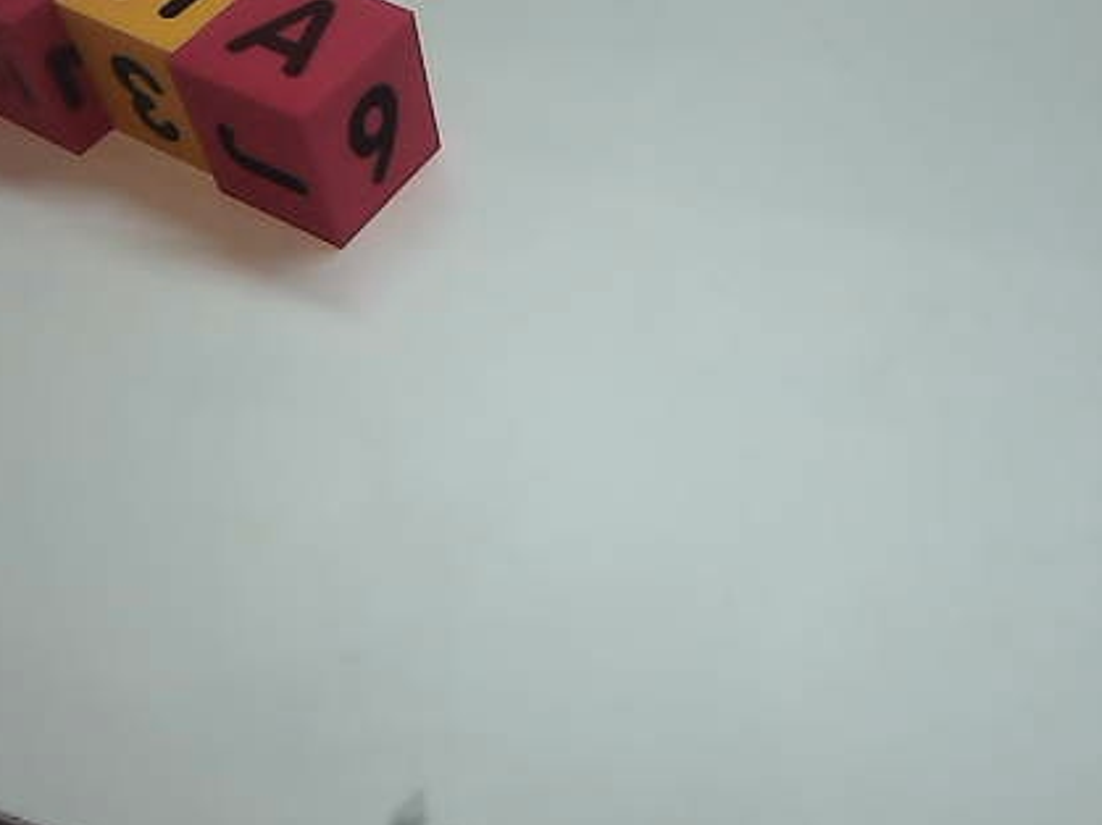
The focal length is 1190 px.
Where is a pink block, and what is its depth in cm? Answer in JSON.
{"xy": [303, 88], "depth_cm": 32.2}
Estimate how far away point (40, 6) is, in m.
0.353
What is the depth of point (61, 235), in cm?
36.8
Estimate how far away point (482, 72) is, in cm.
39.8
